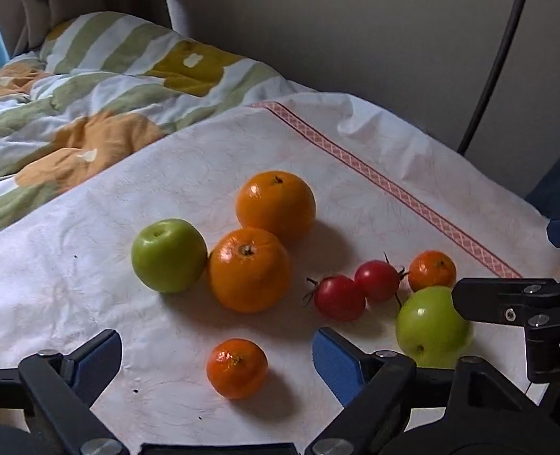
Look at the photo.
Operator: Distance between the spot at pixel (x=272, y=96) and the spot at pixel (x=293, y=412) please
(Unit: cm)
Robot: 61.5 centimeters
Operator: Which is the more faraway one, the green apple at (x=169, y=255) or the spot at pixel (x=131, y=42)? If something is missing from the image, reply null.
Robot: The spot at pixel (x=131, y=42)
Operator: Is it the spot at pixel (x=247, y=380) or the spot at pixel (x=237, y=125) that's farther from the camera?
Robot: The spot at pixel (x=237, y=125)
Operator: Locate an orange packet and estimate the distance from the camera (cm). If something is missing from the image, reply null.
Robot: null
Operator: Which is farther from the spot the photo was taken from, the spot at pixel (x=198, y=136) or the small mandarin at (x=237, y=367)? If something is missing from the image, reply null.
Robot: The spot at pixel (x=198, y=136)
Operator: Where in the image do you see the white cloth, and how far from the camera (in cm)? If something is missing from the image, reply null.
Robot: (x=55, y=260), 28.8 centimeters
